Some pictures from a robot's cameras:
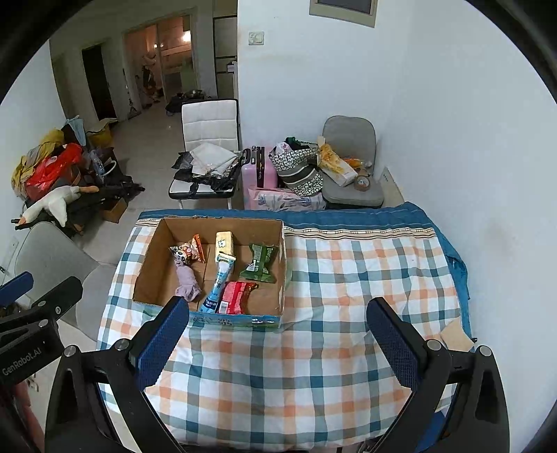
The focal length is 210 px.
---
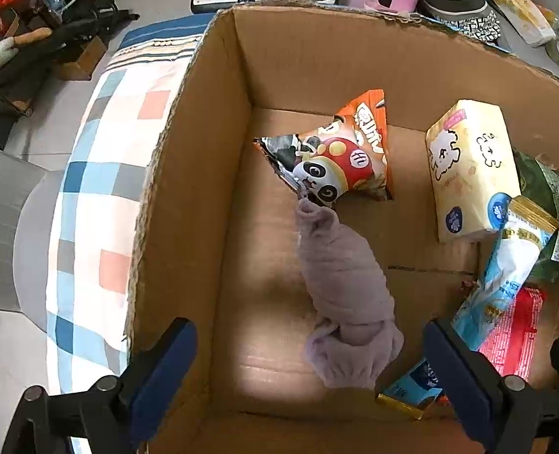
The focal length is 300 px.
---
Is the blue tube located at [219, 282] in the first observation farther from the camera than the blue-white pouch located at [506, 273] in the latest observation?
yes
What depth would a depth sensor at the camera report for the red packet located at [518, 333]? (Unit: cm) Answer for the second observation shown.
15.2
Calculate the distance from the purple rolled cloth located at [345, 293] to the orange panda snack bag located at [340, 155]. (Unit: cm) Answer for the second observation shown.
7.7
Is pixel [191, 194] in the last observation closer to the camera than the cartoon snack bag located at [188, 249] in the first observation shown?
yes
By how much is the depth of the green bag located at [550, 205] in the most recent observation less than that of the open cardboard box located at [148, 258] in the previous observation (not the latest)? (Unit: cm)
29.1
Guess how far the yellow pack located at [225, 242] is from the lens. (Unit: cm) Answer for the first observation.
53.4
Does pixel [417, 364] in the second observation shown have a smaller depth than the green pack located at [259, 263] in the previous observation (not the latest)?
yes
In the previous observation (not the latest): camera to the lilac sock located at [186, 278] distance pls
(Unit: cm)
48.4
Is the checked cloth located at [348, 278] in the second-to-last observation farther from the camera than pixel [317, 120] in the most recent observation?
yes
